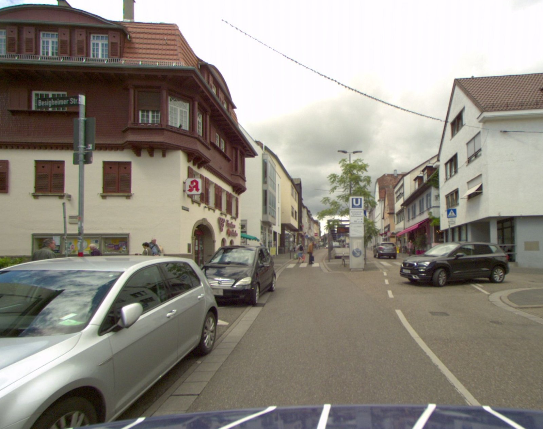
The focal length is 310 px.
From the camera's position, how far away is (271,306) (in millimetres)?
8624

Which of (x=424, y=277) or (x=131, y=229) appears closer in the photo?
(x=424, y=277)

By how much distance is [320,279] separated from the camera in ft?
46.8

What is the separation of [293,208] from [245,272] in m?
39.8

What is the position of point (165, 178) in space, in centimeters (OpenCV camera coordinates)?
(-468, -160, 1582)

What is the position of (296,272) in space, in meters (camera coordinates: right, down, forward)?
(1.52, 3.36, 17.63)

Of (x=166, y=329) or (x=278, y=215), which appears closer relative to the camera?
(x=166, y=329)

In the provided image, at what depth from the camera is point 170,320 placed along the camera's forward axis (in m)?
3.61

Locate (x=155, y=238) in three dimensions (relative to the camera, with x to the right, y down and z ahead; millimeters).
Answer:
(-5200, 1175, 15560)

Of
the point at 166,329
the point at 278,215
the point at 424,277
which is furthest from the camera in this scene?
the point at 278,215

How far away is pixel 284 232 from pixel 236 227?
22846 millimetres

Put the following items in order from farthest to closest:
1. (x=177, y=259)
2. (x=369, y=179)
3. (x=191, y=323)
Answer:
1. (x=369, y=179)
2. (x=177, y=259)
3. (x=191, y=323)

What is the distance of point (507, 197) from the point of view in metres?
15.8

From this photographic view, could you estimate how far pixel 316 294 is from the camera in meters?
10.1

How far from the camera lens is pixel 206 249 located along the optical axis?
63.0 feet

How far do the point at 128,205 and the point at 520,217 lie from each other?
67.8 feet

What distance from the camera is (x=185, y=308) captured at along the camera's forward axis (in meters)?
4.05

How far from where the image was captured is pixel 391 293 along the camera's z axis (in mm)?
9552

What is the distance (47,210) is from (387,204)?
5158 cm

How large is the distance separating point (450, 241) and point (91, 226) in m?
23.9

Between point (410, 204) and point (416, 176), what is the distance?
5445 mm

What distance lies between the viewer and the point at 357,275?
14581mm

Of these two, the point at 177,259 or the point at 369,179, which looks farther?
the point at 369,179
